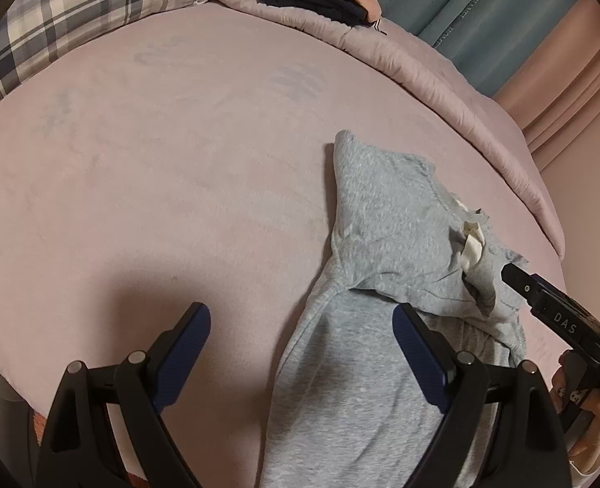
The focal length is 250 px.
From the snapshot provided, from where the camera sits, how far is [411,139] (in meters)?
0.371

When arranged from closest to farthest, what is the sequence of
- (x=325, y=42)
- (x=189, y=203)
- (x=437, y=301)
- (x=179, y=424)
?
(x=179, y=424) → (x=189, y=203) → (x=437, y=301) → (x=325, y=42)

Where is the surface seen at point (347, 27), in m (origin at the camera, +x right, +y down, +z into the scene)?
(0.113, -0.527, 0.433)

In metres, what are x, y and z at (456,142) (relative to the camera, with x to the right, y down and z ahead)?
(0.379, -0.244, 0.483)

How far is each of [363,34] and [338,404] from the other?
69.7 cm

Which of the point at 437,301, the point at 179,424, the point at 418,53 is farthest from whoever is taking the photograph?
the point at 418,53

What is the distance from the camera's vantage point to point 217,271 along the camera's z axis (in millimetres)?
162

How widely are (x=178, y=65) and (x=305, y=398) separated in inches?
15.28

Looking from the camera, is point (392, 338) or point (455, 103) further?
point (455, 103)

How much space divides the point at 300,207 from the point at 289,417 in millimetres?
163

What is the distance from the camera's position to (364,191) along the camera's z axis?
0.691ft

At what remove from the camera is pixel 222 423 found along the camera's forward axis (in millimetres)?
118

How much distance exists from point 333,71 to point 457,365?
1.597 feet

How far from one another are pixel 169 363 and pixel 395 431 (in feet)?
0.572

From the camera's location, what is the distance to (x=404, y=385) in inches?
6.56

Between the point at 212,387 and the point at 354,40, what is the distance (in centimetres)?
68.1

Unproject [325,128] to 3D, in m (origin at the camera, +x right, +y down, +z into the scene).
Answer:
(0.031, -0.141, 0.283)

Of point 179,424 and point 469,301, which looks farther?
point 469,301

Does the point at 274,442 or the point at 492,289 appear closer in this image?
the point at 274,442

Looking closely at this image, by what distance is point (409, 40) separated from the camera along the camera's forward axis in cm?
69.0

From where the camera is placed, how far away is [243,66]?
11.40 inches

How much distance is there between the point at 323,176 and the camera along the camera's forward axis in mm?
241

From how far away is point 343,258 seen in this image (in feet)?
0.585
